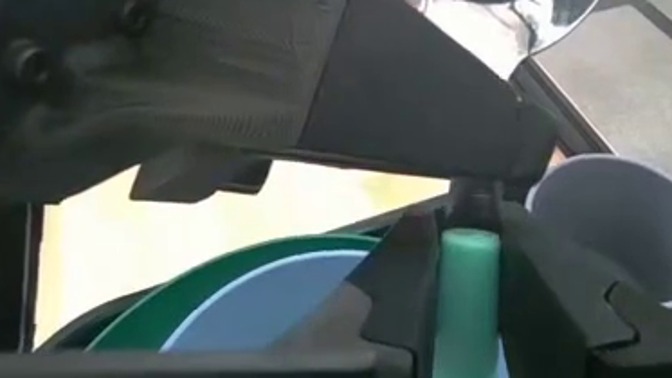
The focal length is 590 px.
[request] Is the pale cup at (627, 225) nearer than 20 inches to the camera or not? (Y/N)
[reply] Y
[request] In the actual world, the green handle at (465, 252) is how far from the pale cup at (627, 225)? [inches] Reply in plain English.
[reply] The pale cup at (627, 225) lies at a distance from the green handle at (465, 252) of about 9.3 inches.
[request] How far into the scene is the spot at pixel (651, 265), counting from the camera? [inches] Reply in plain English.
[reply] Measured from the camera, the spot at pixel (651, 265) is 11.4 inches away.
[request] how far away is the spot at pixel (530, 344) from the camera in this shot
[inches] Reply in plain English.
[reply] The spot at pixel (530, 344) sits 3.2 inches from the camera.
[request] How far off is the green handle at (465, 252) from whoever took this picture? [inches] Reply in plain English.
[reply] The estimated depth of the green handle at (465, 252) from the camera is 3.6 inches.
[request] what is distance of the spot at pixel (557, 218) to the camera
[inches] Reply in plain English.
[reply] Relative to the camera, the spot at pixel (557, 218) sits at a depth of 11.0 inches.
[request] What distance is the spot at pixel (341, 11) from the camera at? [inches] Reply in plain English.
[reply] In this image, the depth of the spot at pixel (341, 11) is roughly 3.6 inches.
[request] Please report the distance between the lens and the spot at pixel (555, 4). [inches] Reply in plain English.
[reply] From the lens, the spot at pixel (555, 4) is about 3.8 inches away.
